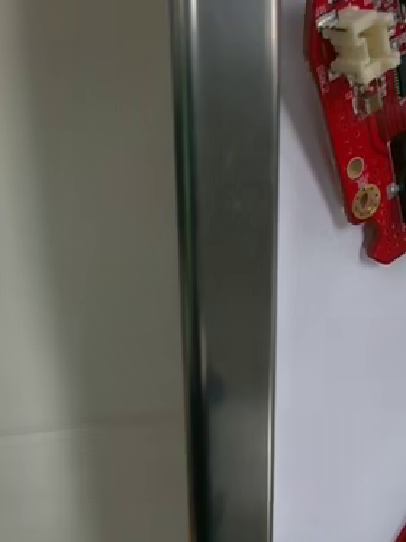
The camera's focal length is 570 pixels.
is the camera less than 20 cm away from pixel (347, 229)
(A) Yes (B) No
(A) Yes
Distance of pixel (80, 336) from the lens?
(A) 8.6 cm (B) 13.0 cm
(B) 13.0 cm
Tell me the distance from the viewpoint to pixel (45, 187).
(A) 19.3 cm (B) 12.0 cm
(B) 12.0 cm
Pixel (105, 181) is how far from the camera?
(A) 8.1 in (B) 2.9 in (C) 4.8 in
(C) 4.8 in
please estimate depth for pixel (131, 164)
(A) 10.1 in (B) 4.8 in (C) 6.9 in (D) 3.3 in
(B) 4.8 in
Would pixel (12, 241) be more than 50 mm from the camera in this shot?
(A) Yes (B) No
(A) Yes
